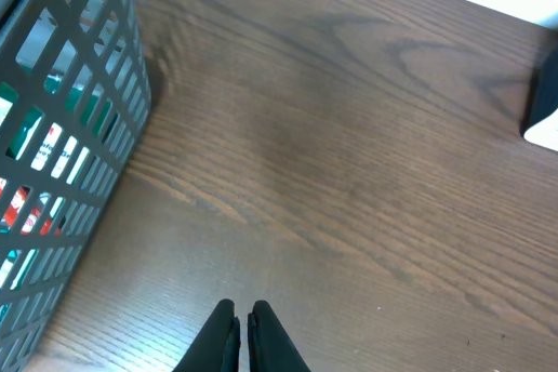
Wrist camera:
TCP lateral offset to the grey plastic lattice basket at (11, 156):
0.106 m to the left.
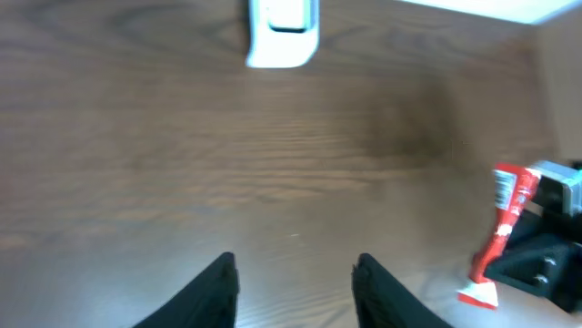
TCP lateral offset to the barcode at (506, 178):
0.187 m to the right.
